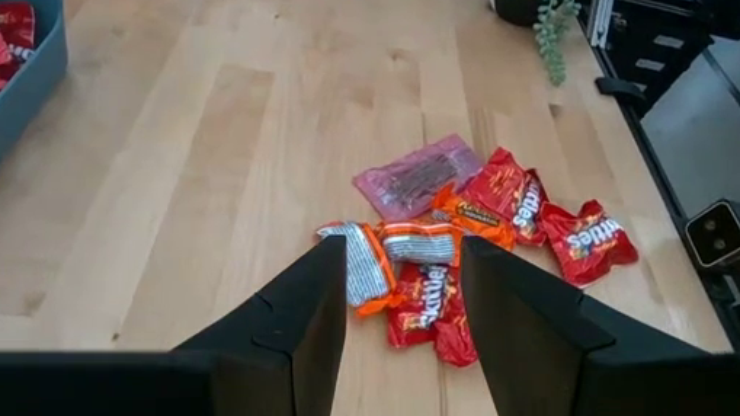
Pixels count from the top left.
Counting pixel columns from the left edge, does the red candy packet located at <592, 245> sit in a higher-numbered column than the pinkish-mauve packet located at <399, 185>? Answer: yes
To check whether a tray fits between them, you run a ruler from the red candy packet located at <592, 245> toward the pinkish-mauve packet located at <399, 185>. Which way in the picture does it point, left or right? Answer: left
